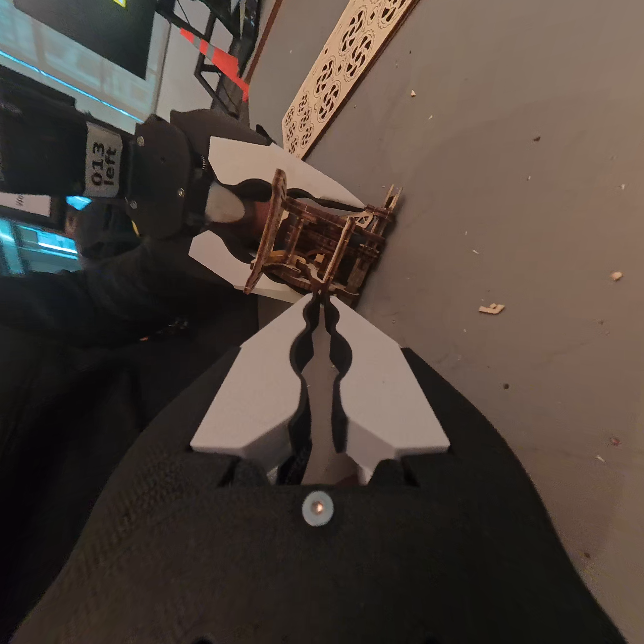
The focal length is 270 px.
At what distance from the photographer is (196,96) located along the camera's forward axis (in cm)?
392.6

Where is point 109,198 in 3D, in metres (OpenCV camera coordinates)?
(-0.141, -0.082, 0.180)

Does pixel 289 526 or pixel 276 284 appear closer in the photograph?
pixel 289 526

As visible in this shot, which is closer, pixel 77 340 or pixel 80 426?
pixel 80 426

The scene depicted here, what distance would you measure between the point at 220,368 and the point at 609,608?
0.425ft

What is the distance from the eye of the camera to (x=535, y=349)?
0.10 m

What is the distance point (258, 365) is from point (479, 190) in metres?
0.12

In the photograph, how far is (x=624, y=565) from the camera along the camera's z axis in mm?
74

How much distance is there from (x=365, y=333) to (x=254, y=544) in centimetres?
7.1

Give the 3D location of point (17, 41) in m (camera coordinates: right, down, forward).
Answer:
(-3.931, -3.619, 3.485)

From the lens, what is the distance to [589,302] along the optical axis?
0.09m

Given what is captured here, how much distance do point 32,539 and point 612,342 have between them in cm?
33.1

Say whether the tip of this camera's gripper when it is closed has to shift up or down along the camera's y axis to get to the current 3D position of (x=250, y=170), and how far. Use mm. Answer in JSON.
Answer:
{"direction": "up", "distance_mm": 75}

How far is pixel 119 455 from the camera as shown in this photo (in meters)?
0.23

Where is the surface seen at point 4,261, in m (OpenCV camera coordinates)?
(-5.222, -0.997, 4.449)

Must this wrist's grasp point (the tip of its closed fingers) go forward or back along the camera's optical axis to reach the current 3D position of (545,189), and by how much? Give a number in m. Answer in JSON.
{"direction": "back", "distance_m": 0.052}

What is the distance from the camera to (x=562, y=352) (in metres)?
0.09

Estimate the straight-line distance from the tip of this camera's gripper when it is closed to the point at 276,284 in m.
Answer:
0.04

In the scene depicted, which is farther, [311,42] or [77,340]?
[77,340]

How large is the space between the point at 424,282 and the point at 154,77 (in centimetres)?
563.0

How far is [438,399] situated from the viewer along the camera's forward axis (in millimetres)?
76

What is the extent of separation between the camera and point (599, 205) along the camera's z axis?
0.09m

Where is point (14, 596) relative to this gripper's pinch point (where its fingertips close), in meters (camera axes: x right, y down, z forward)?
(-0.191, 0.185, 0.015)

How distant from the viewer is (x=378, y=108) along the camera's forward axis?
182 millimetres

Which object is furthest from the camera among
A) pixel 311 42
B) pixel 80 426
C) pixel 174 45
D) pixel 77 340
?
pixel 174 45

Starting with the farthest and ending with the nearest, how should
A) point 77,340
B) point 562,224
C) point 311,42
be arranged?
point 77,340, point 311,42, point 562,224
